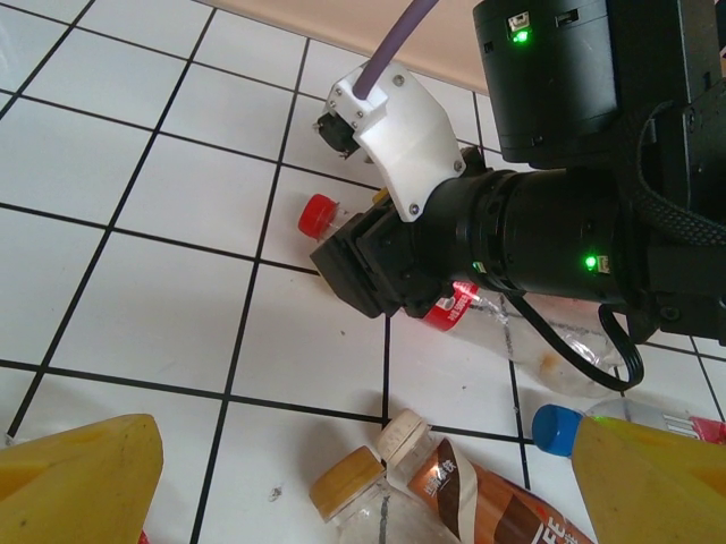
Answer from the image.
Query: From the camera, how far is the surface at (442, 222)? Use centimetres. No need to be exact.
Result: 22
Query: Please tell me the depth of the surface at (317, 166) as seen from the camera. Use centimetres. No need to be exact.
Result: 39
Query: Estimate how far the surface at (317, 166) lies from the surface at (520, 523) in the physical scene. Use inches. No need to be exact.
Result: 12
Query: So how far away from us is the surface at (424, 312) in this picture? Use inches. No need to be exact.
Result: 10
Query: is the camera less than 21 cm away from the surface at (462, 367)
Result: No
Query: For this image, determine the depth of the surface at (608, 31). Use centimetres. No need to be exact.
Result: 14
